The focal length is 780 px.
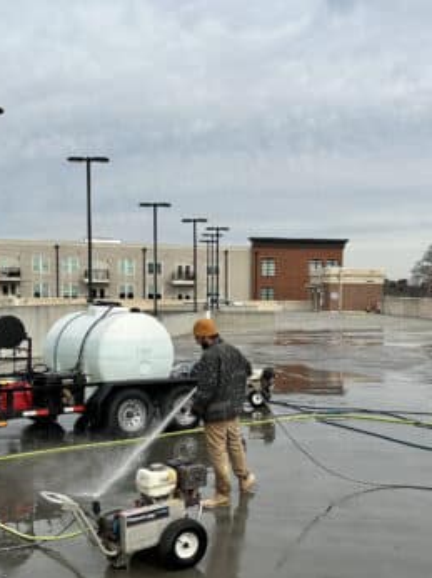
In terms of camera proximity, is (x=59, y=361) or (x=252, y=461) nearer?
(x=252, y=461)

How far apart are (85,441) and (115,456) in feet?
4.04

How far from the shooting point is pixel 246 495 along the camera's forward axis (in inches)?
343

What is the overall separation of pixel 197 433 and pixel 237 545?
5487 millimetres

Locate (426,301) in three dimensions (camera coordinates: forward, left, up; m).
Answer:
(64.10, -17.59, -1.05)

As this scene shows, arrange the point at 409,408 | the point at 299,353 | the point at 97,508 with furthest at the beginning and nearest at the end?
the point at 299,353 → the point at 409,408 → the point at 97,508

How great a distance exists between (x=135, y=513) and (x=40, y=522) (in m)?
2.03

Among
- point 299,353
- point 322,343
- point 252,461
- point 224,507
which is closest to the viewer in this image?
point 224,507

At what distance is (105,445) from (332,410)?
5071mm

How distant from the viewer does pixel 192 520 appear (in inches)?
258

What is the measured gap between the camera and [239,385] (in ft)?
27.3

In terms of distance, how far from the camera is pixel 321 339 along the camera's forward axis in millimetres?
37265

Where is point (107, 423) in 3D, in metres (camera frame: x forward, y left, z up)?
(12.08, 1.67, -2.08)

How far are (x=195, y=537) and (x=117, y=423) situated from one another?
5.80 m

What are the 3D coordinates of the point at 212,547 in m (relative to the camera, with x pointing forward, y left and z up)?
(7.00, 0.03, -2.36)

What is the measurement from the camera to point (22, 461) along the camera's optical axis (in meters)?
10.7

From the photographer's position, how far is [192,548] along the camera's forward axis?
6.46 meters

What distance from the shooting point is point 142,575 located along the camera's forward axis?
20.7ft

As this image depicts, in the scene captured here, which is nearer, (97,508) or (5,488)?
(97,508)

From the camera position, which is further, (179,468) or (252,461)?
(252,461)

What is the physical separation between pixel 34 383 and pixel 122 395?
135cm

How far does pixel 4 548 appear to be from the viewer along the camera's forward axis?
706 centimetres

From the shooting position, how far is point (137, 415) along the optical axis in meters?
12.4
